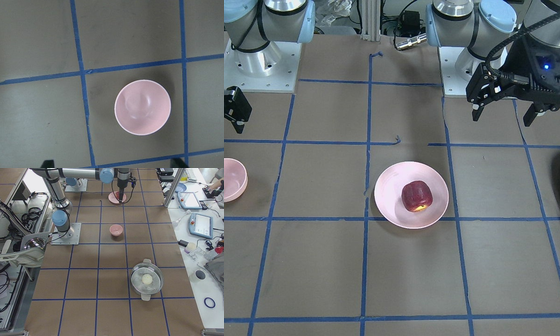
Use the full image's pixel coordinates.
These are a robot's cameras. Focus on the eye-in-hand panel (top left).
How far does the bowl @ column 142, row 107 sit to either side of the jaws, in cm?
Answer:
right: 9 cm
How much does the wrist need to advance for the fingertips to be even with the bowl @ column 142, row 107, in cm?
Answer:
approximately 29 cm
